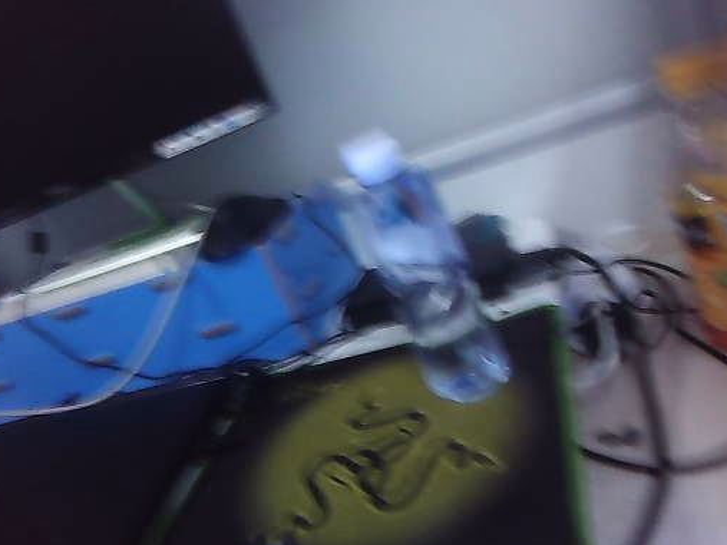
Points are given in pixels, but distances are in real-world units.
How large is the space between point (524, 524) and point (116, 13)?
0.580m

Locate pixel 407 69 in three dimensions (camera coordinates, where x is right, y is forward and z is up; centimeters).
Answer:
(4.7, 70.8, 21.8)

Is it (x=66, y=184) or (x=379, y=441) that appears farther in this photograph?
(x=66, y=184)

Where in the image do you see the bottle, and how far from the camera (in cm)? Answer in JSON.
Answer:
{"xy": [426, 271], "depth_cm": 41.6}

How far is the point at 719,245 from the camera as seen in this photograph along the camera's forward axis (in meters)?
0.445

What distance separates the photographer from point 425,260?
0.414 metres

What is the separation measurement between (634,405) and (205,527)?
12.29 inches

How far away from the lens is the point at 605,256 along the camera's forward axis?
660mm

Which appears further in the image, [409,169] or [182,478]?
[182,478]

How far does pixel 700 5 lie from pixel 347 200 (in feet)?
1.294

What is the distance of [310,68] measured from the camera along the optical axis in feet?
2.399

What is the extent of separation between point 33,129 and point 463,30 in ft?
1.545

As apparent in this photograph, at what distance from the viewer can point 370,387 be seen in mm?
506

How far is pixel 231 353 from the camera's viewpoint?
640 millimetres

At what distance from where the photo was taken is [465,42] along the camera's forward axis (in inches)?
26.92

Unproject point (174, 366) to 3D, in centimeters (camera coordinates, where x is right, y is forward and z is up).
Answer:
(-19.6, 66.6, -9.7)

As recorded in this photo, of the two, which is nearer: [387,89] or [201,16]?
[201,16]

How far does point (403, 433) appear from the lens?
0.438 metres
